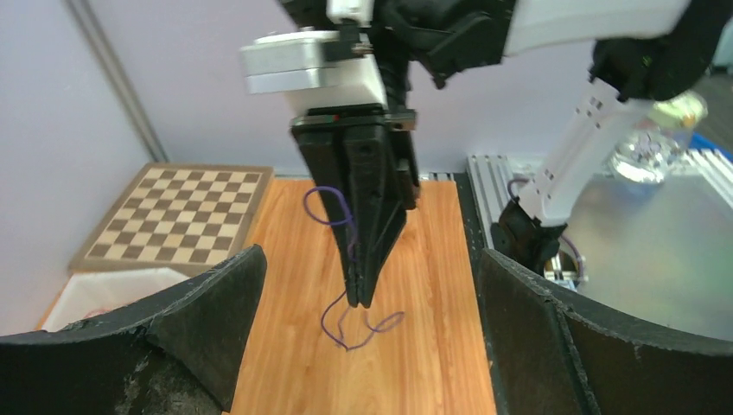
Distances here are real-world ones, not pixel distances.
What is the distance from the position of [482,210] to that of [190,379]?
2.344 ft

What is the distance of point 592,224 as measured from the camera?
2.353 feet

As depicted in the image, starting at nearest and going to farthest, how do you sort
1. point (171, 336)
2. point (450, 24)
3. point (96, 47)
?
point (171, 336) → point (450, 24) → point (96, 47)

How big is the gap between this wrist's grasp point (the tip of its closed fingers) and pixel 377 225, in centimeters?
9.5

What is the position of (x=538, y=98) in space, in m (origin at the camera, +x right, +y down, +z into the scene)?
(0.338, -0.231, 0.762)

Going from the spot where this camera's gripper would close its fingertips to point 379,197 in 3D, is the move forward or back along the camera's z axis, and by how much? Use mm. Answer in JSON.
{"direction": "forward", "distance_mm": 88}

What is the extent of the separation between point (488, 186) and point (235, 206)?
524 millimetres

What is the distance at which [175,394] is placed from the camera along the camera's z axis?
0.082 meters

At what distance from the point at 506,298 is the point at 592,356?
4.6 centimetres

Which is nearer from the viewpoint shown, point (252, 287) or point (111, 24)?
point (252, 287)

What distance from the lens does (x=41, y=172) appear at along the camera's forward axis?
1.952 feet

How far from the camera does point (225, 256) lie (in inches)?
25.53

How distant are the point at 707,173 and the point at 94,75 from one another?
4.201ft

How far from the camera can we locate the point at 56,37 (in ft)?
2.024

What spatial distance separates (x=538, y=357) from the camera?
0.312 ft

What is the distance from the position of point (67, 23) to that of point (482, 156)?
2.745 ft

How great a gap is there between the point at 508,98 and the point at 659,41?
0.418 metres

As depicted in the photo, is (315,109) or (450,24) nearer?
(315,109)

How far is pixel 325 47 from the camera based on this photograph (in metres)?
0.178

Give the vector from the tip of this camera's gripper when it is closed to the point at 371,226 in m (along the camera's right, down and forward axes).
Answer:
(0.000, -0.007, 0.093)

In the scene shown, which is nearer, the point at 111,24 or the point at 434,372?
the point at 434,372

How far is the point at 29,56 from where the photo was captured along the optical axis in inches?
22.53

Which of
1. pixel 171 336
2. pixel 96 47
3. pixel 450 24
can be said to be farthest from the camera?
pixel 96 47

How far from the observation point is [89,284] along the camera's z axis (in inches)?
21.92

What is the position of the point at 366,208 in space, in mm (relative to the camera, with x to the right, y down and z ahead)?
(-5, -1, 239)

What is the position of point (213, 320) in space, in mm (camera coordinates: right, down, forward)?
(-43, 30, 100)

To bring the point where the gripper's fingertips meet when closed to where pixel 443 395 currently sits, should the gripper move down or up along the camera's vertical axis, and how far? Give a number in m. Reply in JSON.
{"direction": "down", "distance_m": 0.236}
